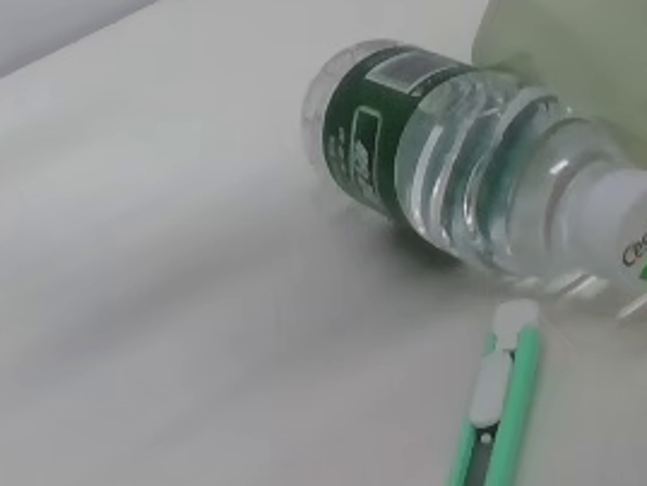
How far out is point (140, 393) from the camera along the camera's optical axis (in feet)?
1.585

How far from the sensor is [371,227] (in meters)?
0.528

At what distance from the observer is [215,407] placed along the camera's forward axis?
1.502 feet

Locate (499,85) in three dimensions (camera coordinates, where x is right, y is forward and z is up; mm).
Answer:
(55, 451, 49)

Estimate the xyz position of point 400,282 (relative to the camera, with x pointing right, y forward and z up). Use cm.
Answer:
(2.5, 48.5, -1.3)

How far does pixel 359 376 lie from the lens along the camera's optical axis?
0.442 m

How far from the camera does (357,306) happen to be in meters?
0.480

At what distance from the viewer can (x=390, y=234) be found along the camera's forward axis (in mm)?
516

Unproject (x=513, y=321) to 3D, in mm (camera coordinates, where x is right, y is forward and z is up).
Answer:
(56, 433, -23)

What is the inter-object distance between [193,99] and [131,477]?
1.052ft

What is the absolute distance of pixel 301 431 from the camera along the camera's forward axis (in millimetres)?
427

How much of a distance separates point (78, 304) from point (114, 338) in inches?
1.73

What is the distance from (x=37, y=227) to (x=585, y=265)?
1.020ft

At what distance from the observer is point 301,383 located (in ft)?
1.482

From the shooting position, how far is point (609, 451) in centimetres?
36.7

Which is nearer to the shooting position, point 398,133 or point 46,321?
point 398,133

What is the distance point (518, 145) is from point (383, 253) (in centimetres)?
9.2

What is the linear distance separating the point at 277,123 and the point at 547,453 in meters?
0.310

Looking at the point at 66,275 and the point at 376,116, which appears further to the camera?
the point at 66,275

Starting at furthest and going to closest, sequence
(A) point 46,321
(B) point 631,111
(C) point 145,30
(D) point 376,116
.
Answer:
(C) point 145,30
(A) point 46,321
(D) point 376,116
(B) point 631,111

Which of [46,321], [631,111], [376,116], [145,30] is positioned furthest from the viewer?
[145,30]

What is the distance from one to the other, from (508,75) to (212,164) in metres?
0.208

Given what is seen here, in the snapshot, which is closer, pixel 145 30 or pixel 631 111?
pixel 631 111
